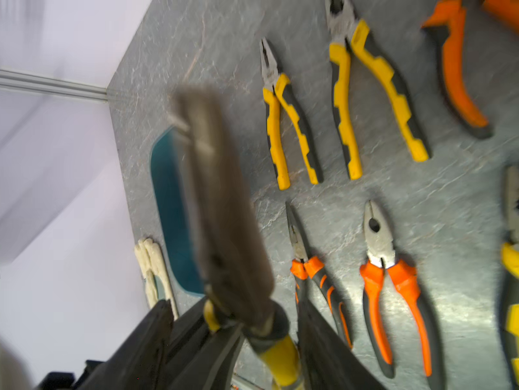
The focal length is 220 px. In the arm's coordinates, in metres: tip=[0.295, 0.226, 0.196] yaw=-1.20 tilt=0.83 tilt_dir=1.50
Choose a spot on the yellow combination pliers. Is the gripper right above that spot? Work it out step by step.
Yellow combination pliers: at (349, 30)
Spot straight below the gripper: (358, 223)
Offset right in the picture ~ -0.017 m
Offset up in the picture ~ 0.172 m
Picture right, in the arm's axes = (cos(yaw), sin(yaw)) = (cos(-1.20), sin(-1.20)) = (0.362, -0.932)
Picture up, in the arm's axes = (-sin(yaw), cos(yaw)) = (0.932, 0.362)
Move = offset right * picture right + offset up * picture up = -0.017 * (0.362, -0.932) + 0.172 * (0.932, 0.362) = (0.154, 0.078) m
Goal = tip + move = (0.295, 0.226) + (0.154, 0.078) = (0.449, 0.304) m
Distance to move = sqrt(0.154**2 + 0.078**2) = 0.173 m
Lined up (within 0.02 m)? 0.173 >= 0.02, so no
